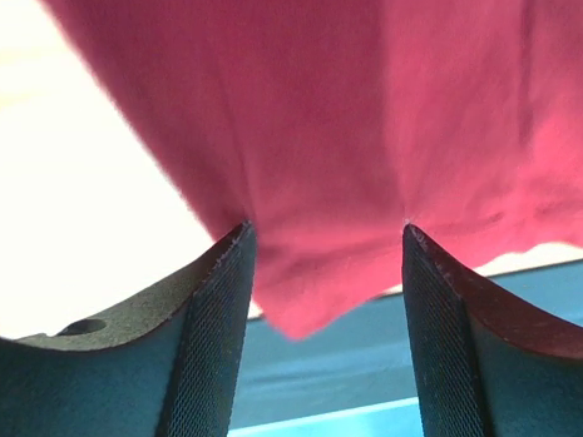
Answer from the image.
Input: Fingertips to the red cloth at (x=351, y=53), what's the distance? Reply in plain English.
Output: The red cloth at (x=351, y=53) is 2.4 in away.
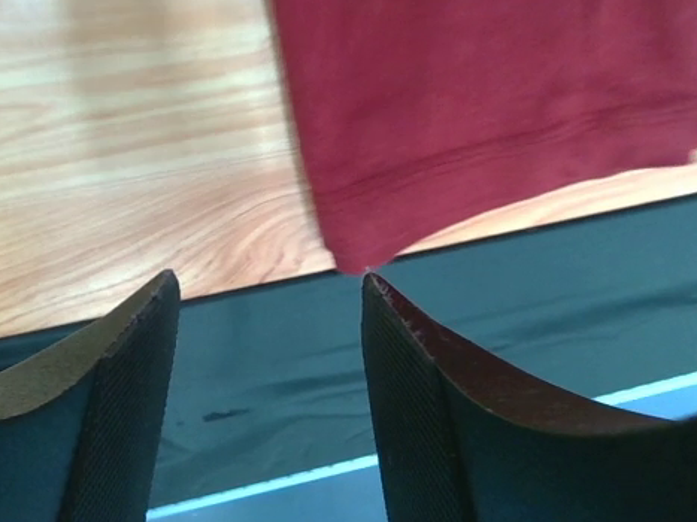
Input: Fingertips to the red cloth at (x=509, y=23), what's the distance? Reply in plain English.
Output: The red cloth at (x=509, y=23) is 4.3 in away.
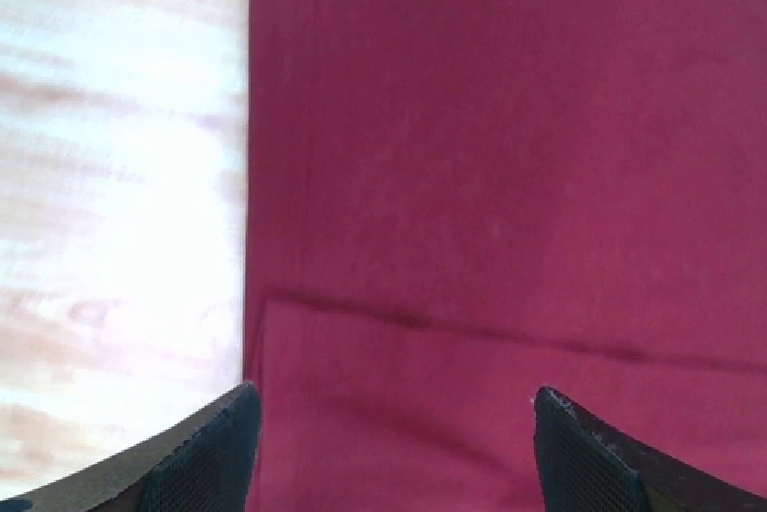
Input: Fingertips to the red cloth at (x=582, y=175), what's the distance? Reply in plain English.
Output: The red cloth at (x=582, y=175) is 6.3 in away.
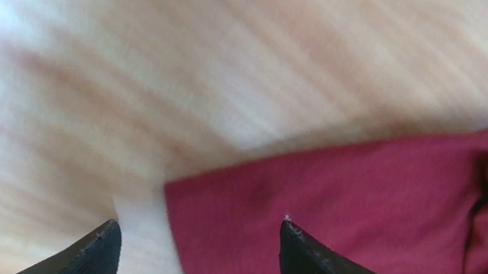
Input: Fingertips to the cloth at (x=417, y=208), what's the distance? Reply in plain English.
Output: The cloth at (x=417, y=208) is 4.5 in away.
